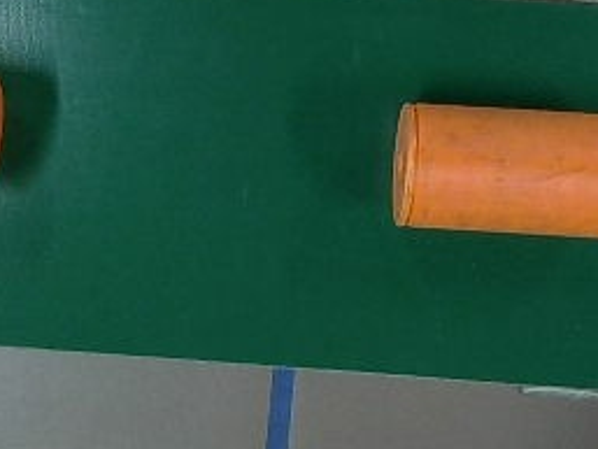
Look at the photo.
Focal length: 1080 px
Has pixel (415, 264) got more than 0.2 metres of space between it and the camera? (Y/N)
Y
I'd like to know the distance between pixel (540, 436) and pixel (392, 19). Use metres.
approximately 0.211 metres
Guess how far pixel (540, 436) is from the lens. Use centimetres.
approximately 50.3 centimetres
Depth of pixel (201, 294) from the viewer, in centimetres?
approximately 42.1 centimetres
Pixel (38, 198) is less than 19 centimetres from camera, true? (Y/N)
N
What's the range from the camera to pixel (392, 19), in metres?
approximately 0.413 metres
